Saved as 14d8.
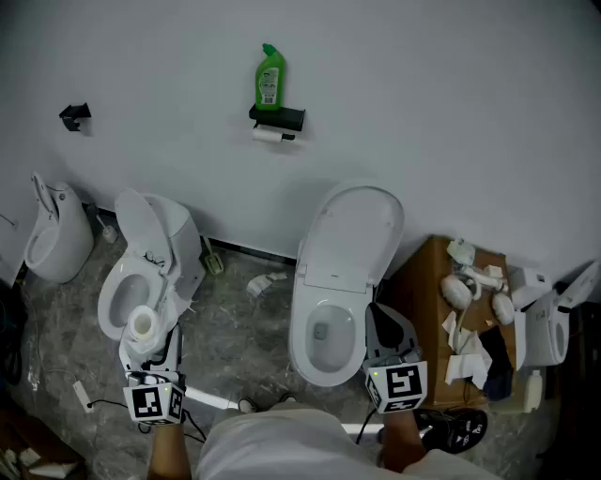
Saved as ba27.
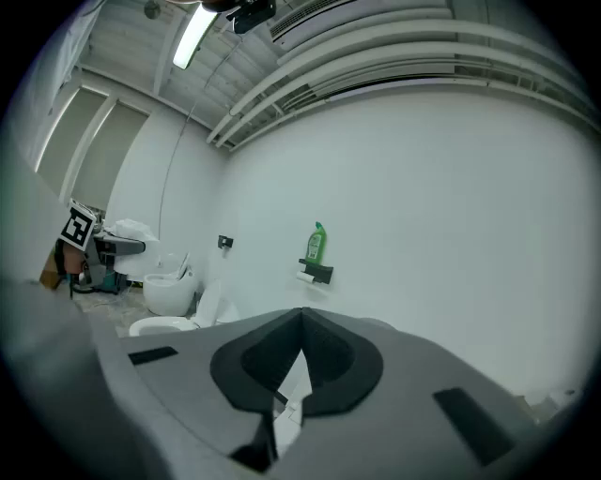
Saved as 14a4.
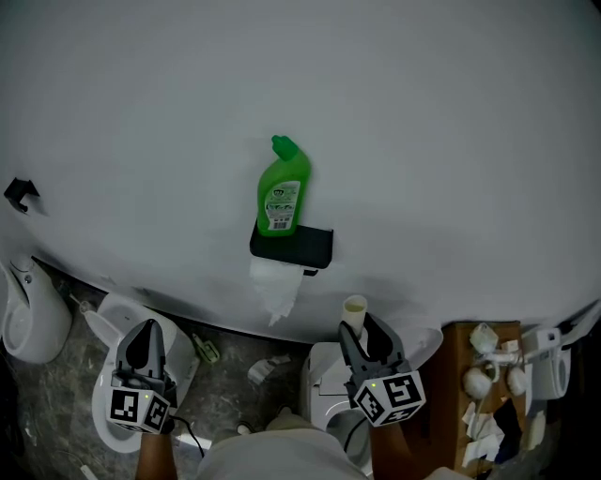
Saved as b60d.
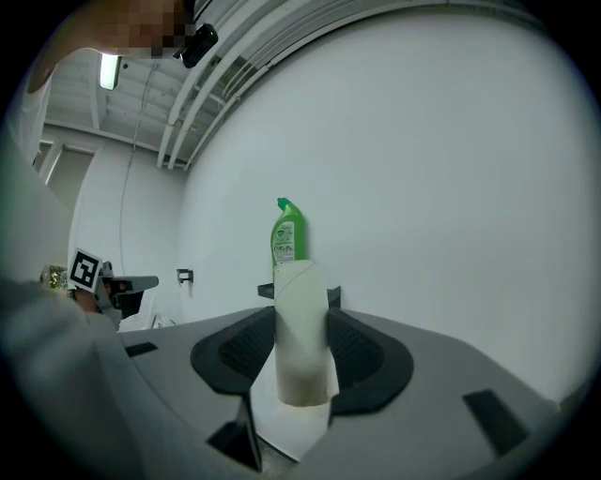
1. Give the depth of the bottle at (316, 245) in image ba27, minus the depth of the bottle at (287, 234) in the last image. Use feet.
1.4 ft
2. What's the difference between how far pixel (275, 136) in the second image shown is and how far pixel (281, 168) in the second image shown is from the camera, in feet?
0.8 ft
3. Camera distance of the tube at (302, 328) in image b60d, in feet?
0.3 ft
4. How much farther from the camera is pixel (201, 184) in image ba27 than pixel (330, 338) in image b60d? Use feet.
6.3 ft
